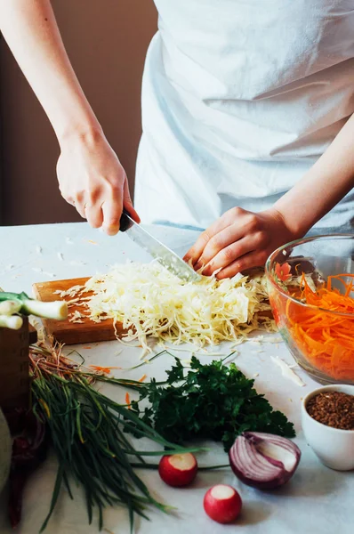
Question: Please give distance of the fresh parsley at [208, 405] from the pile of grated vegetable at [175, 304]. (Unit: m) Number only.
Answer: 0.30

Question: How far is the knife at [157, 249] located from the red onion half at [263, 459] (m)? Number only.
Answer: 0.50

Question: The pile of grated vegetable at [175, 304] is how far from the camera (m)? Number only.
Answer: 1.31

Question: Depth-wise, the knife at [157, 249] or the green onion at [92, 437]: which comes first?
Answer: green onion

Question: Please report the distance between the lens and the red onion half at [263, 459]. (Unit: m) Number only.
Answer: 0.97

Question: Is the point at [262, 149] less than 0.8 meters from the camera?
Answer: nope

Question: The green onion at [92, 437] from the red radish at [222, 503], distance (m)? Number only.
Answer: 0.16

